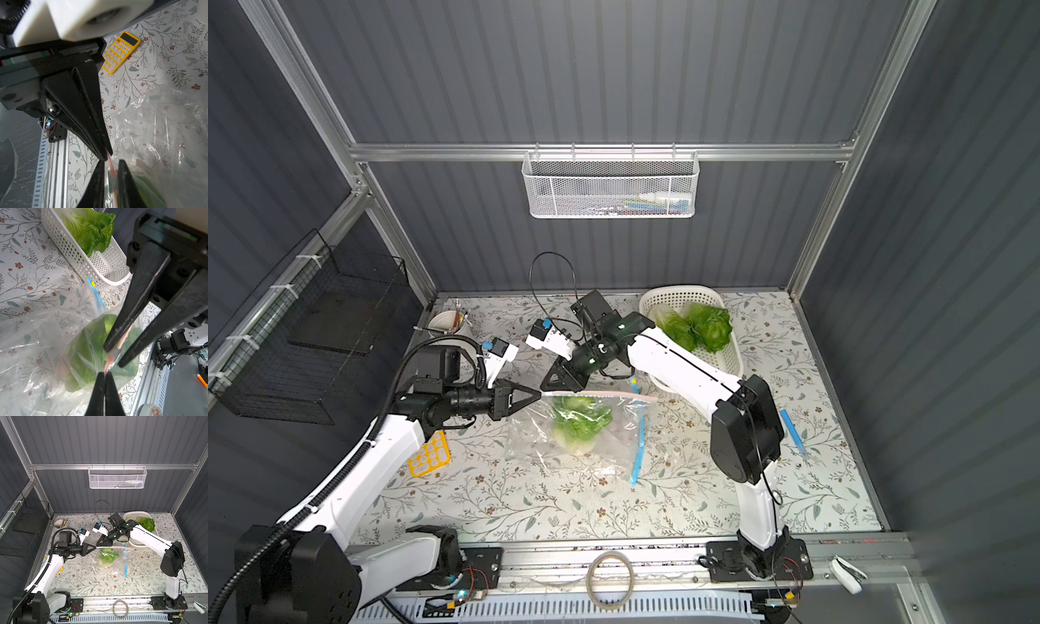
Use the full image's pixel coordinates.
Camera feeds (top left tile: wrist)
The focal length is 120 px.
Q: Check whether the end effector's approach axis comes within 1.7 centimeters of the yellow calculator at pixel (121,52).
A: no
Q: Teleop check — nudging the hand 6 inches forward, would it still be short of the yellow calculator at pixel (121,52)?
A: yes
